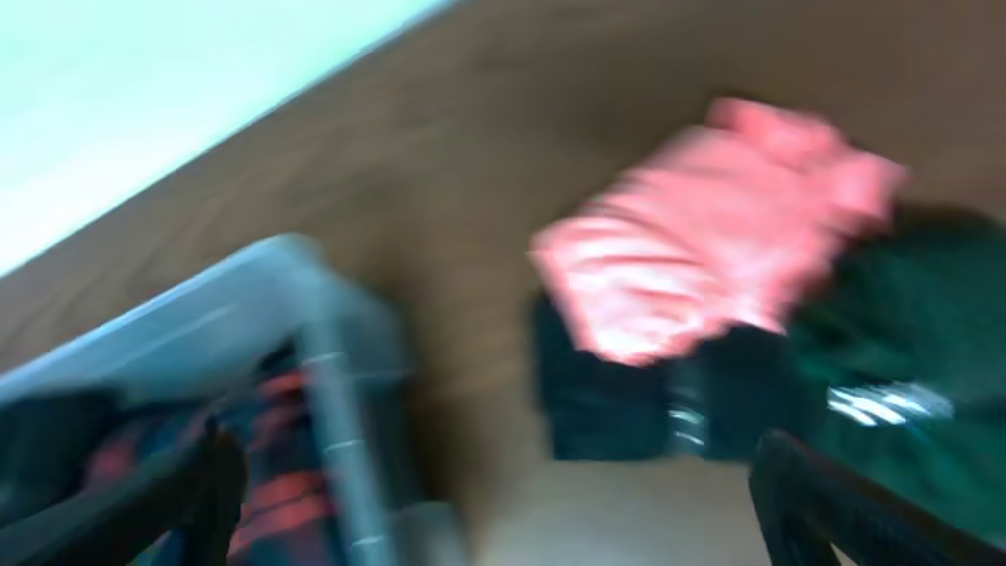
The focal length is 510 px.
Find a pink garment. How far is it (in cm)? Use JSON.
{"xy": [693, 252], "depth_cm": 33.2}
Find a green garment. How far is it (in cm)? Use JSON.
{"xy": [903, 323], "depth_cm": 26.8}
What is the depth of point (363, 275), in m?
0.455
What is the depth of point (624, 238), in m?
0.346
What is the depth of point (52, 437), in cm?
37.1
